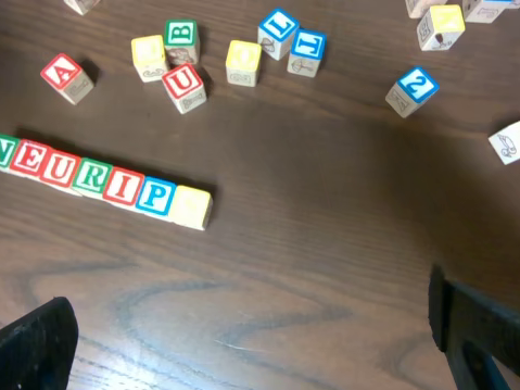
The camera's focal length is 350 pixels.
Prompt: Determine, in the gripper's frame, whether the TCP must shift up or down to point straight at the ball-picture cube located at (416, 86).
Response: Up.

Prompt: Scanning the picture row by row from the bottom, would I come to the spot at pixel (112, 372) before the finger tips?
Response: Yes.

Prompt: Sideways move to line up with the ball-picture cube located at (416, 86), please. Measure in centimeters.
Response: 15.7 cm to the right.

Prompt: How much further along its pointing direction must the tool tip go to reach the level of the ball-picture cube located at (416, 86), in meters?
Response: 0.267 m.

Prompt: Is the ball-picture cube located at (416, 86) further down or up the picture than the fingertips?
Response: Up.

